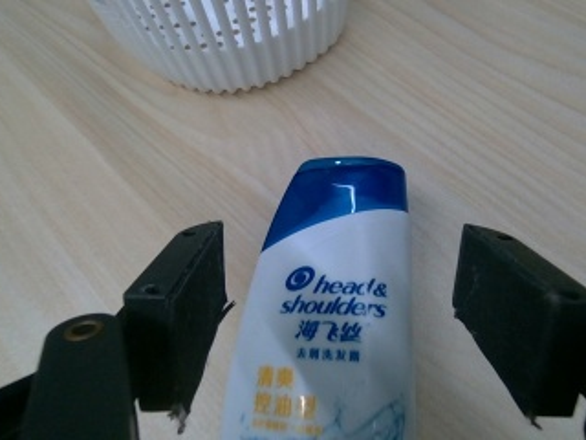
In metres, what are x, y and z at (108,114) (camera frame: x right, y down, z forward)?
(-0.096, -0.055, 0.208)

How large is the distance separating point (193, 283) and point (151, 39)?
0.459 feet

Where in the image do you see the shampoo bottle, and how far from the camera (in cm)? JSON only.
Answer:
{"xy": [330, 310], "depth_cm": 12.1}

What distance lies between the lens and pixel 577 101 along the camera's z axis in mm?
181

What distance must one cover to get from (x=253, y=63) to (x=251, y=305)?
111 millimetres

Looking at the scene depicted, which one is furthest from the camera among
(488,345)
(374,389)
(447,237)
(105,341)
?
(447,237)

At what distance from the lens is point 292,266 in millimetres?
131

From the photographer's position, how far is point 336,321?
12.0cm

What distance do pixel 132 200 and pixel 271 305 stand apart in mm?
96

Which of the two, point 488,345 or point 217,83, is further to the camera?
point 217,83

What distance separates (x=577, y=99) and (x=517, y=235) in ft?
0.255

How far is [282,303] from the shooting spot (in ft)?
0.418

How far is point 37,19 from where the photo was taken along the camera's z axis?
24.3 cm

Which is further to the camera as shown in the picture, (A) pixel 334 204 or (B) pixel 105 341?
(A) pixel 334 204

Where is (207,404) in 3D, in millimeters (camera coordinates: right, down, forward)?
(-32, 69, 148)

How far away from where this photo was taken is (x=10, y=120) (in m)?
0.214

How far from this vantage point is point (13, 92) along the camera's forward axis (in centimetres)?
22.1

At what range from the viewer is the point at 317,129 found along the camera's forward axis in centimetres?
19.0
